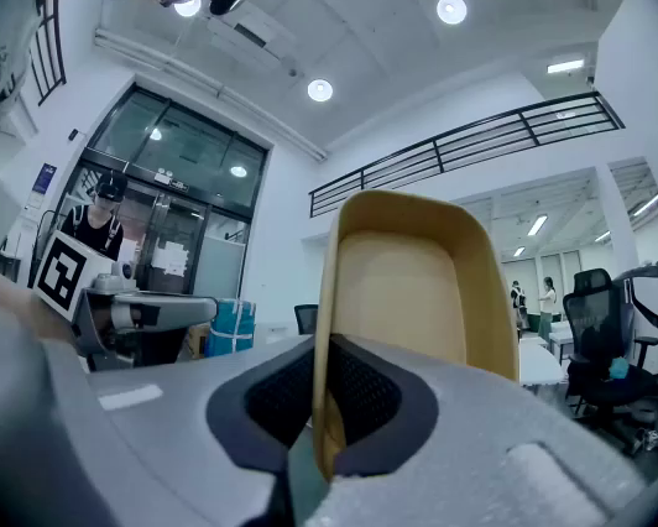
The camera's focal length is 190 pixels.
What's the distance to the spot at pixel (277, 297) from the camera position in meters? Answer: I'd estimate 3.73 m.
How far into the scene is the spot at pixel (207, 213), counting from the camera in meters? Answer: Looks like 3.02 m.
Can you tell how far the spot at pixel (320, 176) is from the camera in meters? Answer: Roughly 4.44 m from the viewpoint.
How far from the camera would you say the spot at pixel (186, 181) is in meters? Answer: That's 2.74 m.
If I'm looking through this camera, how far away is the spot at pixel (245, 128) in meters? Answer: Looks like 3.25 m.
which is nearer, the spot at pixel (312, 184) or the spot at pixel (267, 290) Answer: The spot at pixel (267, 290) is nearer the lens.
